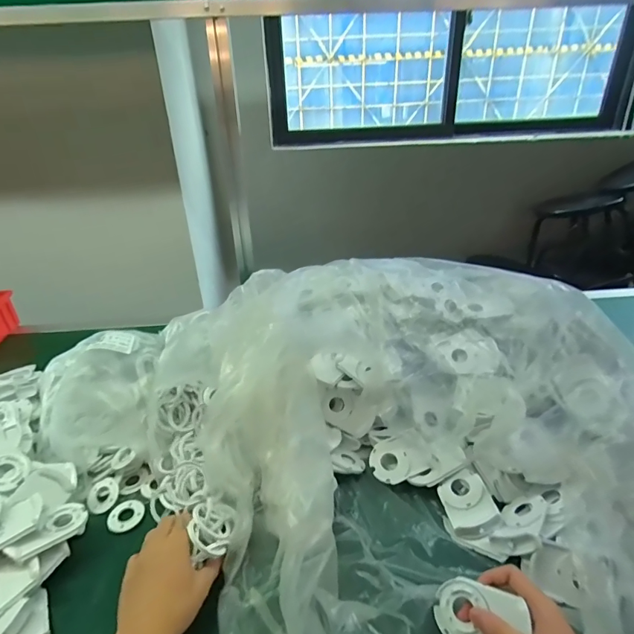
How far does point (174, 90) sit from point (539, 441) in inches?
58.17

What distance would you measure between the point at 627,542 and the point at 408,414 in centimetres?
28.3

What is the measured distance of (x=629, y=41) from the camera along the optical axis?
1.603 meters

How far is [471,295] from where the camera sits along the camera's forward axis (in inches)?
26.62

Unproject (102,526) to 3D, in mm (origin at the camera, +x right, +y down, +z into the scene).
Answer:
(-281, 274, 541)

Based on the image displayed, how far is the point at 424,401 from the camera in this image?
0.637m

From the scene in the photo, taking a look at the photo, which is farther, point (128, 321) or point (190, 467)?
point (128, 321)

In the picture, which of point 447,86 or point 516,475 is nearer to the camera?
point 516,475

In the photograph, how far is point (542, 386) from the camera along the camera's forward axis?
0.591 m

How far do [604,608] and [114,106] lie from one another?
135.4 cm

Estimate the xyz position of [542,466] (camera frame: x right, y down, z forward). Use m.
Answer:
(0.285, 0.188, 0.522)

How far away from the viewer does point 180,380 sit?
64.0cm

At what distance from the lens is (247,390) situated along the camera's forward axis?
21.23 inches

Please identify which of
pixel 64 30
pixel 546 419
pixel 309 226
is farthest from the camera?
pixel 309 226

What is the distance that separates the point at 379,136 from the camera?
1.840 meters

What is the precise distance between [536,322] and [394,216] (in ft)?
4.934

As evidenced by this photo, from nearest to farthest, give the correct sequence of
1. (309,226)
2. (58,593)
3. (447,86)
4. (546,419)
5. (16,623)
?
(16,623) < (58,593) < (546,419) < (447,86) < (309,226)

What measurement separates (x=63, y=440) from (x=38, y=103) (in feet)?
2.768

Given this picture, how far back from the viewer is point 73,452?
0.590 m

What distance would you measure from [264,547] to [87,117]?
110.5cm

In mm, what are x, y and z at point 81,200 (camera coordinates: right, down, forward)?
(-625, -309, 1096)

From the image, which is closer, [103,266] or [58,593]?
[58,593]

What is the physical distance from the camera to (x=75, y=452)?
1.942ft
